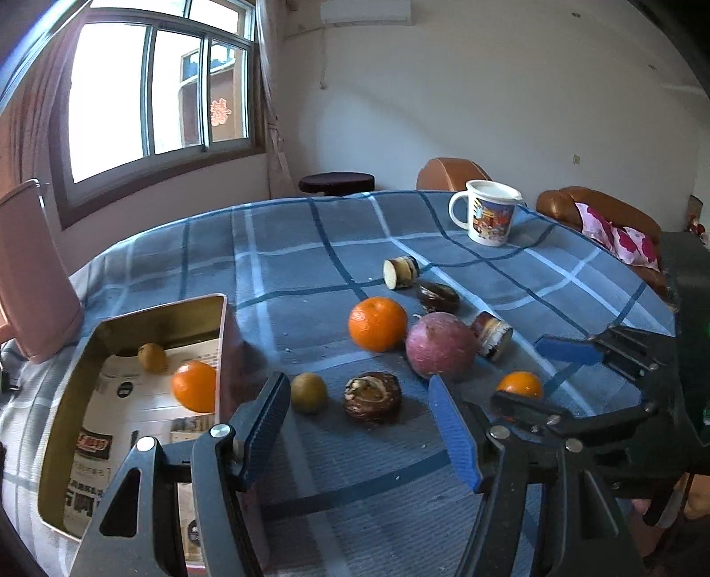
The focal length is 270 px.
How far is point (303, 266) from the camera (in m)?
0.336
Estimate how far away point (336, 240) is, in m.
0.390
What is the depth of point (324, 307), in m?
0.268
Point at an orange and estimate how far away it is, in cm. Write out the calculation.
Pixel: (378, 321)
Endpoints: (348, 324), (407, 324)
Apparent size = 407 - 348 = 59 px
Physical size ~ 4.6 cm
Distance from the camera = focal length * physical size / apparent size = 270 * 4.6 / 59 = 21.1 cm
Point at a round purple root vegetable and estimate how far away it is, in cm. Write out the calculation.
Pixel: (442, 345)
Endpoints: (419, 374), (462, 322)
Apparent size = sqrt((462 - 419)**2 + (374 - 322)**2) = 67 px
Physical size ~ 4.6 cm
Distance from the camera = focal length * physical size / apparent size = 270 * 4.6 / 67 = 18.5 cm
